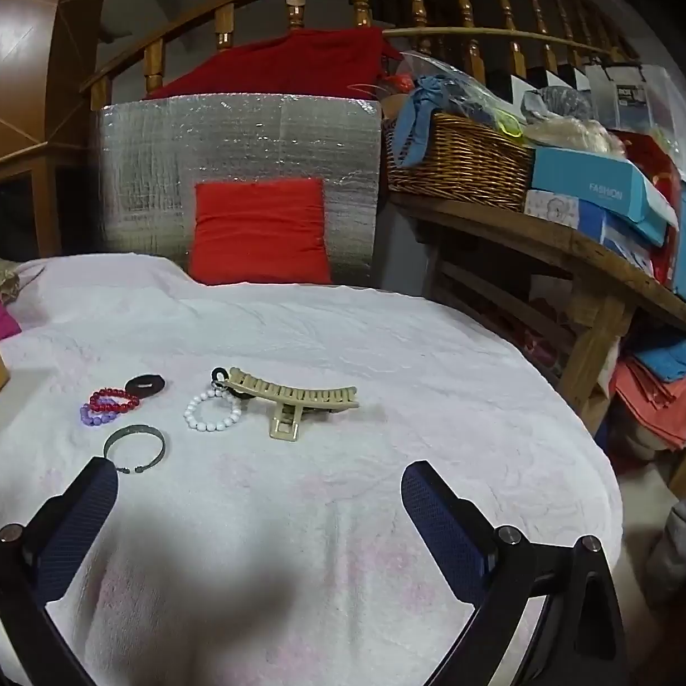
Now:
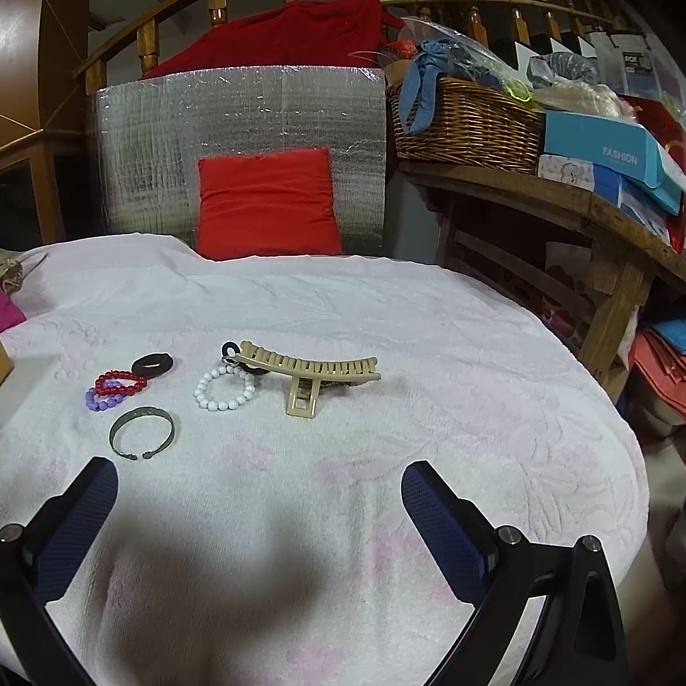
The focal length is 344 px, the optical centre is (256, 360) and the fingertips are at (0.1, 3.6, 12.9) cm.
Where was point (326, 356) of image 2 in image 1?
[308, 384]
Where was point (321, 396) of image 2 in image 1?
[303, 421]
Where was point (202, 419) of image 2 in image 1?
[191, 438]
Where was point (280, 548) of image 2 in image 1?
[260, 557]
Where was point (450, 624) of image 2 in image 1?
[420, 632]
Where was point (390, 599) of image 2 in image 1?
[362, 607]
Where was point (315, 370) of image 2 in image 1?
[298, 396]
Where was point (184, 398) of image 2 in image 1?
[175, 418]
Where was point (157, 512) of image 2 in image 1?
[148, 521]
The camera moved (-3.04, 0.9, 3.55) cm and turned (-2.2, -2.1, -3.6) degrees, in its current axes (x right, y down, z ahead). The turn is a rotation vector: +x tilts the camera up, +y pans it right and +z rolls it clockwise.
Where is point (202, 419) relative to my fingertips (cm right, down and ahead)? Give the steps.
Match in image 1: (191, 438)
Lens distortion: too large to triangulate
Depth ≈ 30.9 cm
Right of the camera ≈ -5.0 cm
Down from the camera ≈ 5.4 cm
From the fingertips = (right, down, depth) − fingertips = (-5.0, 5.4, 30.9) − (0.1, 3.6, 12.9) = (-5.1, 1.8, 18.0) cm
Would the fingertips close on that exact spot? no
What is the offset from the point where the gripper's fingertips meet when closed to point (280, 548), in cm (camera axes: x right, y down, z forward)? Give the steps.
Match in image 1: (260, 557)
Lens distortion: too large to triangulate
Depth ≈ 20.0 cm
Right of the camera ≈ 1.6 cm
Down from the camera ≈ 12.3 cm
From the fingertips = (right, down, depth) − fingertips = (1.6, 12.3, 20.0) − (0.1, 3.6, 12.9) = (1.5, 8.7, 7.1) cm
Would the fingertips close on that exact spot? no
